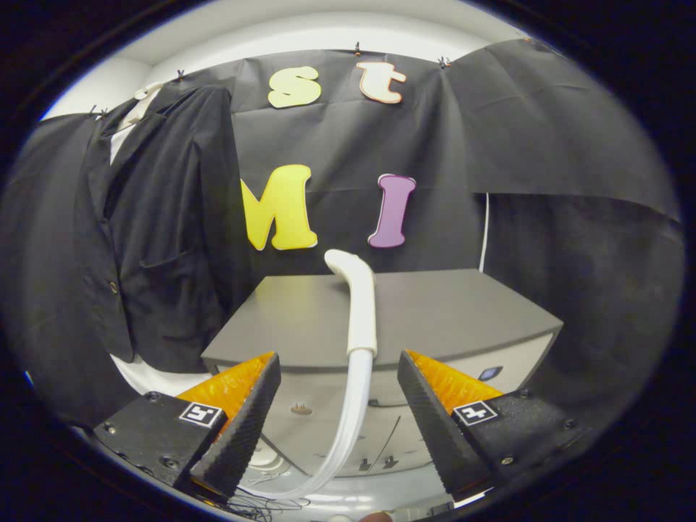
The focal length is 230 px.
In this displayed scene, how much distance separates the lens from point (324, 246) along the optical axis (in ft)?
2.815

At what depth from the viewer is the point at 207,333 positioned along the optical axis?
0.321m

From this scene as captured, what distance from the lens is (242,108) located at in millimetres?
671

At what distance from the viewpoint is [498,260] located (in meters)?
0.821

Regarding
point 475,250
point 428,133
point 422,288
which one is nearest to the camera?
point 422,288

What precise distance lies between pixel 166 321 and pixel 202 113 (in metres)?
0.433

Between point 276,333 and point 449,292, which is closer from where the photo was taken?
point 276,333

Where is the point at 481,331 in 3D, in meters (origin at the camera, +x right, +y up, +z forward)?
(0.193, -0.115, 0.280)

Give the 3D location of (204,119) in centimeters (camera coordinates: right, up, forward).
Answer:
(-25.6, 29.4, 27.9)

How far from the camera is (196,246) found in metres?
0.314

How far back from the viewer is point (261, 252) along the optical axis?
0.823 meters

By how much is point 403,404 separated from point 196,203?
0.474 metres

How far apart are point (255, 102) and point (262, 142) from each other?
245 mm

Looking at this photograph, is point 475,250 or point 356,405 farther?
point 475,250

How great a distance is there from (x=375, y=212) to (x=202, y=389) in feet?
2.757

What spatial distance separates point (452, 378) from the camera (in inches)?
3.91

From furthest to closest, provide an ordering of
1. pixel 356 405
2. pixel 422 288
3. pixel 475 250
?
pixel 475 250 > pixel 422 288 > pixel 356 405

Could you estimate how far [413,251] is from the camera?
3.037 feet

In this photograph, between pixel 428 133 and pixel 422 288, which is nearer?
pixel 422 288

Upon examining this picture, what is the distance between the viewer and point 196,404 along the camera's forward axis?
2.38 inches

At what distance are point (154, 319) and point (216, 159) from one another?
13.06 inches

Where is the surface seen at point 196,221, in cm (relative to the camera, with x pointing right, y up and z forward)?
(-23.9, 7.3, 30.9)

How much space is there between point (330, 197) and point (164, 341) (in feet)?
2.363
